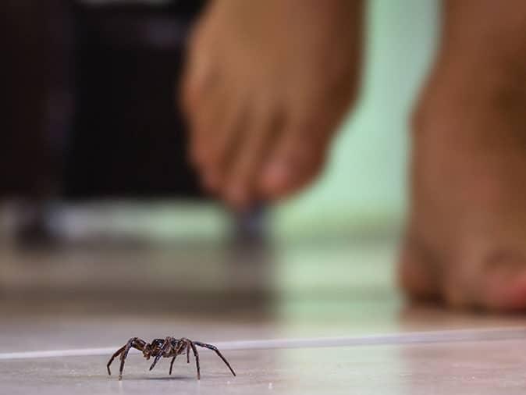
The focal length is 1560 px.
Operator: So how far away from us is the spider at (x=162, y=350) in this picture?
Robot: 37.0cm, roughly.
